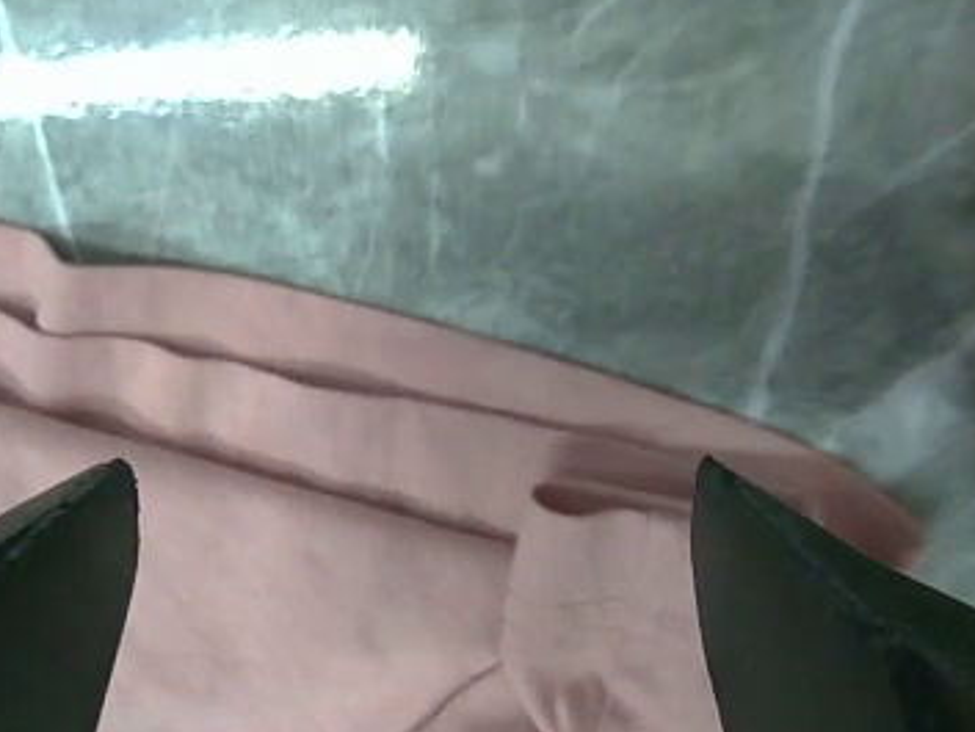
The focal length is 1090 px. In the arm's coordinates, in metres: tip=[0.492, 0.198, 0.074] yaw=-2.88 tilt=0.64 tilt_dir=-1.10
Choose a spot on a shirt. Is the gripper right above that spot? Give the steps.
Shirt: pixel (255, 653)
Spot straight below the gripper: (468, 382)
Offset right in the image ≈ -0.044 m
Offset up in the image ≈ -0.060 m
Image right, in the arm's axes = (cos(yaw), sin(yaw)) = (cos(-2.88), sin(-2.88)) = (-0.966, -0.259)
Image up, in the arm's axes = (-sin(yaw), cos(yaw)) = (0.259, -0.966)
Move = offset right × image right + offset up × image up = -0.044 × (-0.966, -0.259) + (-0.060) × (0.259, -0.966) = (0.027, 0.069) m
New position = tip + move = (0.492, 0.198) + (0.027, 0.069) = (0.519, 0.267) m
Length of the move = √(0.027² + 0.069²) = 0.074 m
Lined up (within 0.02 m)? 0.074 ≥ 0.02, so no
